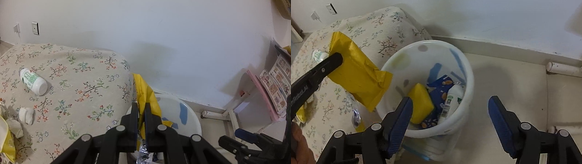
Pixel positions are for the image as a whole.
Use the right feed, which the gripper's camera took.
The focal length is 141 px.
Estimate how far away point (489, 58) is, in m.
0.595
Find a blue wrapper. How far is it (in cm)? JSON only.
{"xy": [437, 87], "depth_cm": 34.4}
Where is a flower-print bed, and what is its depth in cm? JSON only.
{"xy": [377, 30], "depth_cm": 31.3}
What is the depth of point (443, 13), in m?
0.498
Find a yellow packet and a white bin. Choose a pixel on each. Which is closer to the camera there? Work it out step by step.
Yellow packet: pixel (421, 105), depth ≈ 28.3 cm
White bin: pixel (468, 71), depth ≈ 22.9 cm
Comparison: 22.9 < 28.3
Answer: white bin
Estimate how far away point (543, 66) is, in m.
0.534
